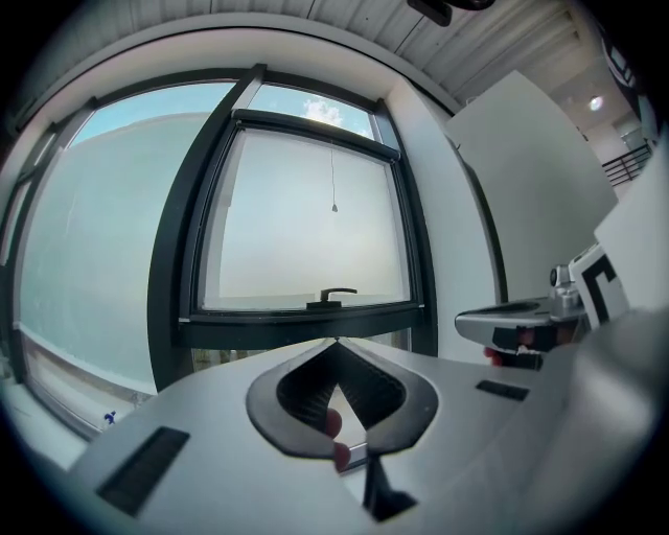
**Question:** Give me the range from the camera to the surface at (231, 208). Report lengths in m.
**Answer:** It's 0.471 m away.

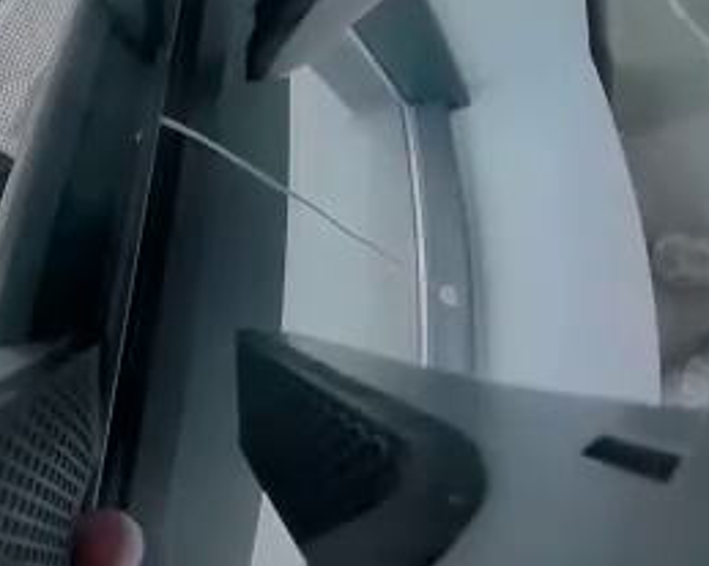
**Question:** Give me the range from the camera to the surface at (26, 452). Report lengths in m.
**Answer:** It's 0.070 m away.

